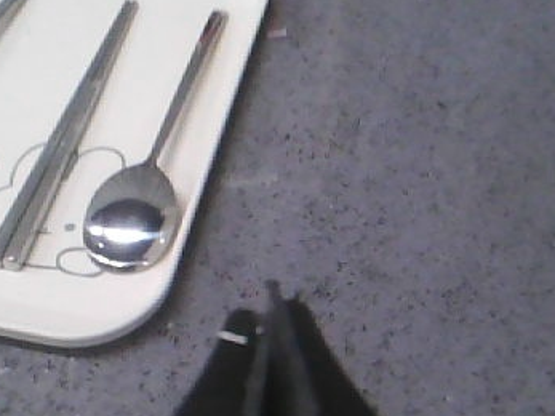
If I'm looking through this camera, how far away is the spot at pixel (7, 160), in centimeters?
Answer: 34.7 cm
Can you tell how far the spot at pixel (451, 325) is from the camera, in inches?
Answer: 11.9 in
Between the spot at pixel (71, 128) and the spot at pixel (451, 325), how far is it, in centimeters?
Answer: 18.9 cm
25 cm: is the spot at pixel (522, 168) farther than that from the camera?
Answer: yes
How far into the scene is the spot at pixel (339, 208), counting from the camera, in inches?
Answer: 13.4 in
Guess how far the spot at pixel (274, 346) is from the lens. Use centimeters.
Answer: 10.1 cm
